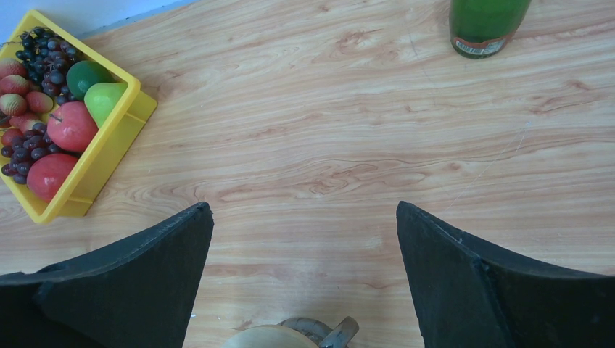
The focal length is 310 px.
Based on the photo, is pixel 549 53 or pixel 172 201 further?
pixel 172 201

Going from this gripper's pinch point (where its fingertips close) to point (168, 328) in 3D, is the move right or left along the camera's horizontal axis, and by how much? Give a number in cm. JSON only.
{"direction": "left", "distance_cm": 4.0}

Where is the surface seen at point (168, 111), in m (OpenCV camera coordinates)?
(-0.212, -0.095, 0.484)

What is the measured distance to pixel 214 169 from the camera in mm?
428

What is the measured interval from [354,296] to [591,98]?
30.5 centimetres

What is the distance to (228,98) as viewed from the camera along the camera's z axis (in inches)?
17.75

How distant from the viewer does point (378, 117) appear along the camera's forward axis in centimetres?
36.7

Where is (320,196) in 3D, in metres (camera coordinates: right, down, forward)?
(0.019, 0.029, 0.367)

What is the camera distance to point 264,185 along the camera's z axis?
0.40 meters

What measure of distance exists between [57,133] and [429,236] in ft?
1.77

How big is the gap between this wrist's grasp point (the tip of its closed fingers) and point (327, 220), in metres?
0.21

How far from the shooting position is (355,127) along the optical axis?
374mm

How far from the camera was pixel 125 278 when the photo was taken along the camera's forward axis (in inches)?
3.14

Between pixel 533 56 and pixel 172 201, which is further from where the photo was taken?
pixel 172 201

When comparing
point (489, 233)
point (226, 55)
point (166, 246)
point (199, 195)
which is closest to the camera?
point (166, 246)

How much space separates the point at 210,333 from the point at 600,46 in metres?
0.52

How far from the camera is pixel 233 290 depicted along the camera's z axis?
1.230 ft

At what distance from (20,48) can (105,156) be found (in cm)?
34.6

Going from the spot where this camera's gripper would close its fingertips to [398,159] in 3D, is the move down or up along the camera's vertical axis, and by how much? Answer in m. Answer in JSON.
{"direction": "up", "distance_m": 0.033}

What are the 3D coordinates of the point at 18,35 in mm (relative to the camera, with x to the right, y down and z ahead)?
(-537, -258, 581)

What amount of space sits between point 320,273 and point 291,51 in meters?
0.30

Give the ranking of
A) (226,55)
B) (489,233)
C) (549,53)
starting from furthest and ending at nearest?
(226,55) > (549,53) > (489,233)

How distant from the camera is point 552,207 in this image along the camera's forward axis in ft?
0.95

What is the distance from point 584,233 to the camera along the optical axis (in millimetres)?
276

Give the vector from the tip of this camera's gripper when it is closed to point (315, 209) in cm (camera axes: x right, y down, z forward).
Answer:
(1.9, 2.5, 21.7)

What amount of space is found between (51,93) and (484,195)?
25.70 inches

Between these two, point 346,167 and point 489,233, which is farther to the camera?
point 346,167
